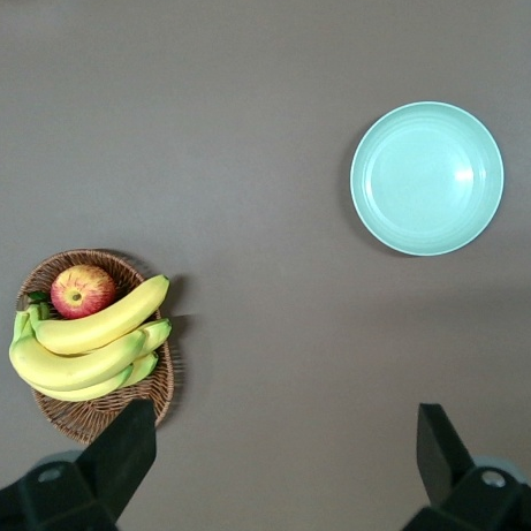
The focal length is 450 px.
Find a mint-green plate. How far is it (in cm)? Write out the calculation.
Pixel: (425, 171)
Endpoints: (426, 101), (426, 255)
Apparent size = 255 − 101 = 154 px
Actual size ≈ 19.8 cm
Depth = focal length × actual size ÷ apparent size = 450 × 19.8 ÷ 154 = 57.9 cm
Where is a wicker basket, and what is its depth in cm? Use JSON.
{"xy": [80, 420], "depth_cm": 63.0}
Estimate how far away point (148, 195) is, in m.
0.614
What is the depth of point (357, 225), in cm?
61.0
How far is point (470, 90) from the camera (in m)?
0.590
